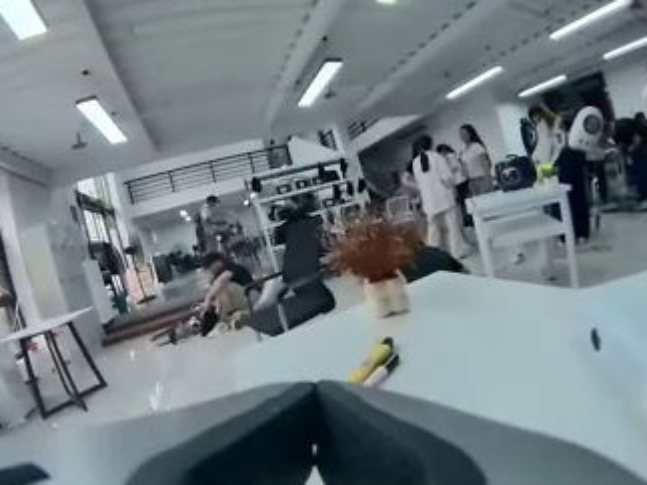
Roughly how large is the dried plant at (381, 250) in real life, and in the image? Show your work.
Real size ~ 14.8 cm
Edges: (344, 236), (410, 262)
Size in pixels = sqrt((410 - 344)**2 + (262 - 236)**2) = 71 px
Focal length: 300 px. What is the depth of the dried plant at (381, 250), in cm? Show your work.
Depth = focal length * real size / size in pixels = 300 * 14.8 / 71 = 62.5 cm
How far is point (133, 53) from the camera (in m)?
2.377
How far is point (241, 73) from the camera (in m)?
3.442
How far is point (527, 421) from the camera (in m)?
0.249
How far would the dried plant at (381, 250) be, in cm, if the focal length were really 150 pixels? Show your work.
Depth = focal length * real size / size in pixels = 150 * 14.8 / 71 = 31.3 cm
